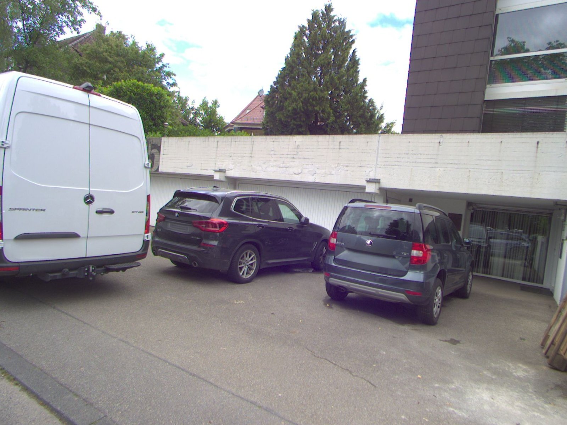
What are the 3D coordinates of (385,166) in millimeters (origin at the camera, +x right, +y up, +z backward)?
(2595, 1132, -8819)

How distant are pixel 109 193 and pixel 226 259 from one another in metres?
2.04

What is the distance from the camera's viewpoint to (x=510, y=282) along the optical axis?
943 centimetres

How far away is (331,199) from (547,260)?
6068 mm

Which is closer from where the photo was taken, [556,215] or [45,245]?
[45,245]

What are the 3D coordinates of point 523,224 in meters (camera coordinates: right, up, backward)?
(6.80, -0.31, -9.56)

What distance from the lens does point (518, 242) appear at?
31.6ft

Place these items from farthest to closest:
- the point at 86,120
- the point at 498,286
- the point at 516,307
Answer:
1. the point at 498,286
2. the point at 516,307
3. the point at 86,120

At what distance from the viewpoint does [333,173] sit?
9649 mm

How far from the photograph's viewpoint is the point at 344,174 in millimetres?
9469

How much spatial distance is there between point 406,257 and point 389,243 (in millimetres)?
292

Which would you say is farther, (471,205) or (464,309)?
(471,205)

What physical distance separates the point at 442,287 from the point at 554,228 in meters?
6.64

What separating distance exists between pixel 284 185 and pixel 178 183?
507cm

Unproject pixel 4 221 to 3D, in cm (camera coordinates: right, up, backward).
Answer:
(-296, -10, -388)

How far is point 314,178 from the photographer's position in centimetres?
997

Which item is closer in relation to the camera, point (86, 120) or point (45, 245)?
point (45, 245)

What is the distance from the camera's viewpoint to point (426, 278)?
4.56m

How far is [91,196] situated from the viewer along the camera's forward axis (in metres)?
4.51

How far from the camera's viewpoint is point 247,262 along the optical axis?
20.9 feet

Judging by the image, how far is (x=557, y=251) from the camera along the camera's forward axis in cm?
848

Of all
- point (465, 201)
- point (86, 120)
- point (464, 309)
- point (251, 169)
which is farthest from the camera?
point (251, 169)

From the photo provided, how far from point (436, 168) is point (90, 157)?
23.1 ft
